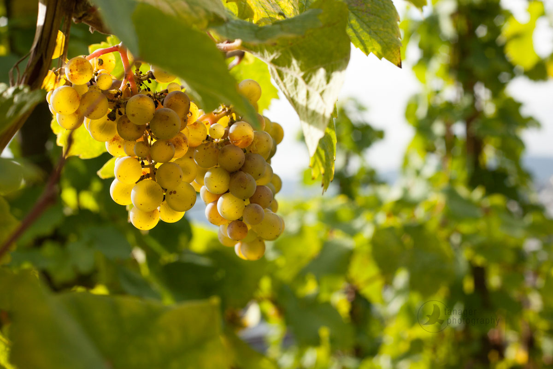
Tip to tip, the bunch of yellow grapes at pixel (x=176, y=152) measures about 0.131 m.
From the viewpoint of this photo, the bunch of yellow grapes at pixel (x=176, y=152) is 0.287 m away.
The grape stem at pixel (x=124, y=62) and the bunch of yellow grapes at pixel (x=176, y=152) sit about 0.048 m from each other.
